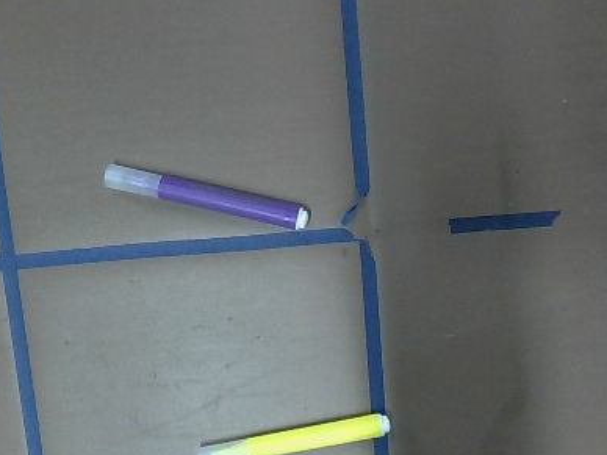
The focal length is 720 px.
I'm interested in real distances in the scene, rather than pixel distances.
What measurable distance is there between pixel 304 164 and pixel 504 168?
0.433 feet

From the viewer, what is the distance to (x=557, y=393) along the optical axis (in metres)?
0.479

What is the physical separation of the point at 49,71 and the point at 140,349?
0.191 meters

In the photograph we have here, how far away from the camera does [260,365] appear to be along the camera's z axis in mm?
490

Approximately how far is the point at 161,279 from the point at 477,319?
8.45 inches

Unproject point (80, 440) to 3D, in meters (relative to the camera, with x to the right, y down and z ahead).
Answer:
(-0.154, 0.147, 0.501)

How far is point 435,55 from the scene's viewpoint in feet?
1.552

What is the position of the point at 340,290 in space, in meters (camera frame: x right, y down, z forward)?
(0.025, 0.042, 0.485)

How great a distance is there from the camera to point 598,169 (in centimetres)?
47.0

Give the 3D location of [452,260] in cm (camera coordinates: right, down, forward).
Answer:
(10.0, 2.2, 47.9)

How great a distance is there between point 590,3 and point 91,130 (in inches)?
13.10

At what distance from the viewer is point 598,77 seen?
18.41 inches

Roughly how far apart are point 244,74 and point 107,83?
0.293 ft

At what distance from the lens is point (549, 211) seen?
473 millimetres

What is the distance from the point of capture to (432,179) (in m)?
0.477

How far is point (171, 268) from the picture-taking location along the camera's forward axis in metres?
0.491

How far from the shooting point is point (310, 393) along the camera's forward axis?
1.606 feet

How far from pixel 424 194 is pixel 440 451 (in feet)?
0.581
